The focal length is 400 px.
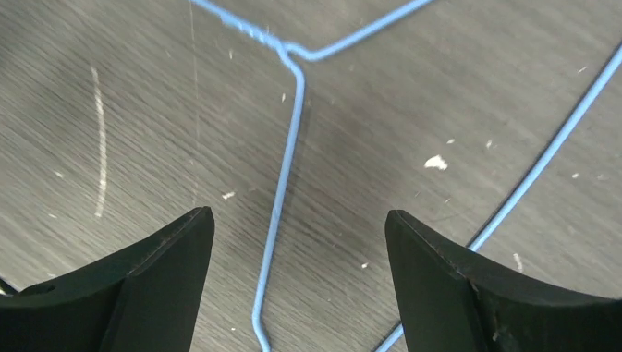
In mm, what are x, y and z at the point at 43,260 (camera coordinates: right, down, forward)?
(-146, 47, 215)

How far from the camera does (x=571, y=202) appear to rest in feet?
0.645

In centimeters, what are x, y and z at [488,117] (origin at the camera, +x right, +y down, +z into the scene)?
(8.7, -2.9, 19.6)

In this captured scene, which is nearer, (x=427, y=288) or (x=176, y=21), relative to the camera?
(x=427, y=288)

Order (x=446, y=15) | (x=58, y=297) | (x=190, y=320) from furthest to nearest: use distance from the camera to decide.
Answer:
(x=446, y=15) → (x=190, y=320) → (x=58, y=297)

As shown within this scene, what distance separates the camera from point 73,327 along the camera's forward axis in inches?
2.40

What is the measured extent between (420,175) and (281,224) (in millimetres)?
75

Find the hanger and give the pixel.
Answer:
(286, 165)

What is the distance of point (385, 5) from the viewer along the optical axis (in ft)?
0.637

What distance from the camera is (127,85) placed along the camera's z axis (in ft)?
0.673

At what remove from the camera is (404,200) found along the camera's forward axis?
0.661 ft

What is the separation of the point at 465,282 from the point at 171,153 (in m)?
0.166

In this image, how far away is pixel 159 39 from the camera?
20.2 cm

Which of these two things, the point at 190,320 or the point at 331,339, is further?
the point at 331,339

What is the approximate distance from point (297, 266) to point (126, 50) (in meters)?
0.143

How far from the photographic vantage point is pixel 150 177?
0.683 feet

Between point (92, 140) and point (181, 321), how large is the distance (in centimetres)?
13.7

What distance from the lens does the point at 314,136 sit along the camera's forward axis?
20.2cm
